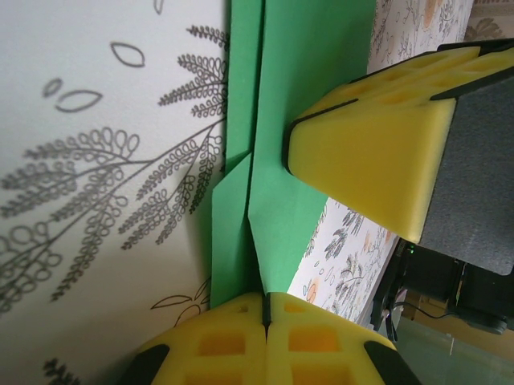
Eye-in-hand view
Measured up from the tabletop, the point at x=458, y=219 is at 5 centimeters.
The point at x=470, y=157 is 5 centimeters above the tabletop.
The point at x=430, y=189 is 4 centimeters above the tabletop.
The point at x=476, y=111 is 4 centimeters above the tabletop.
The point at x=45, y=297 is 0 centimeters above the tabletop.
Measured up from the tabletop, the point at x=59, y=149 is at 0 centimeters.
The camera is 5 centimeters above the tabletop.
